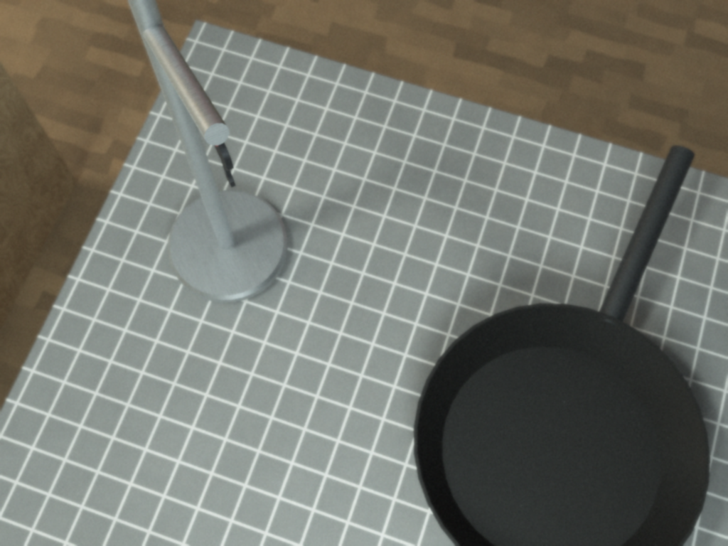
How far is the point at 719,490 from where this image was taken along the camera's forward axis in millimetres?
764

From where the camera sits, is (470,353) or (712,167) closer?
(470,353)

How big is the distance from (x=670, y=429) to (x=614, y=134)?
912 mm

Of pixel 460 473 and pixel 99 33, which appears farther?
pixel 99 33

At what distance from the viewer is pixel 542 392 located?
0.790 m

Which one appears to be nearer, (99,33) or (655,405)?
(655,405)

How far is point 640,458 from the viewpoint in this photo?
0.770 meters

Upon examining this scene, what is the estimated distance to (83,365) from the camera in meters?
0.802

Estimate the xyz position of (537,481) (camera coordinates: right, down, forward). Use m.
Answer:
(0.146, 0.176, 0.762)

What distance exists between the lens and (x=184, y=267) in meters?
0.821

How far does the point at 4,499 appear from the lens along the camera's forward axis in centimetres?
76.0

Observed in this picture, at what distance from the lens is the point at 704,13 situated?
65.80 inches

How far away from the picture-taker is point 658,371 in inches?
30.22

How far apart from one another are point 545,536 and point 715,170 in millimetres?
1007

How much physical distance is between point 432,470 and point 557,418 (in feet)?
0.402

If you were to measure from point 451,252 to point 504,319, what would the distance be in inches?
3.79

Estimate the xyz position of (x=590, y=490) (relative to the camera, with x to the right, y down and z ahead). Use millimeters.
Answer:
(190, 182, 760)
